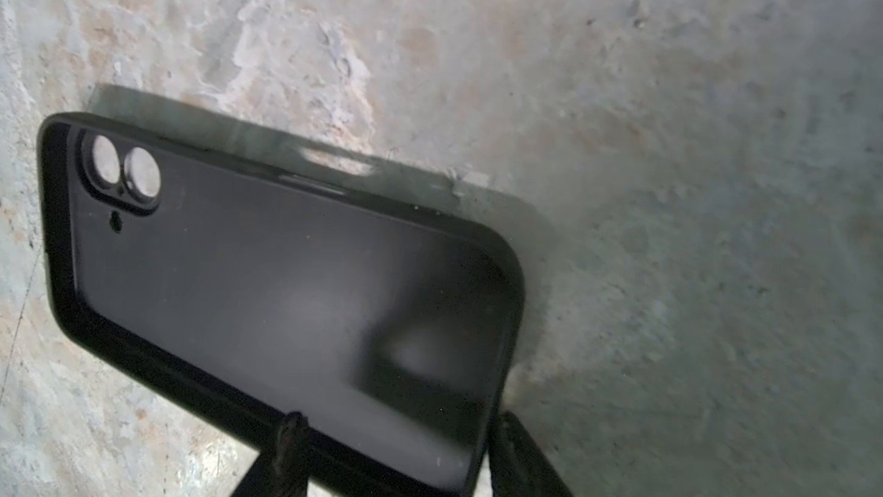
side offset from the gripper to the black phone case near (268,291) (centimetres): left by 3.4
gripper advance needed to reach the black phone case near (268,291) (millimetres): 30
